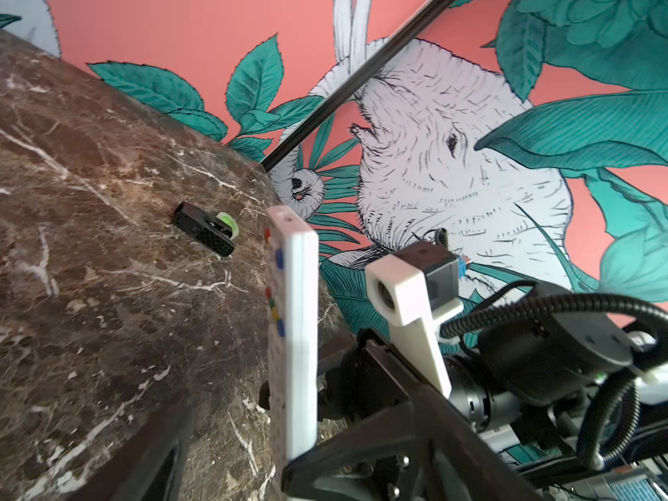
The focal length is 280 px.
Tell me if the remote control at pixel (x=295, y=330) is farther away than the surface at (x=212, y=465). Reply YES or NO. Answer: NO
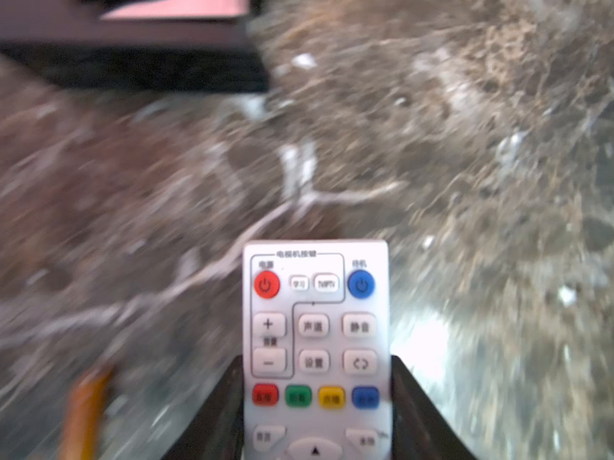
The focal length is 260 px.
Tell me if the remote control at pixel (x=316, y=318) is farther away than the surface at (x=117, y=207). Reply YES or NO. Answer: NO
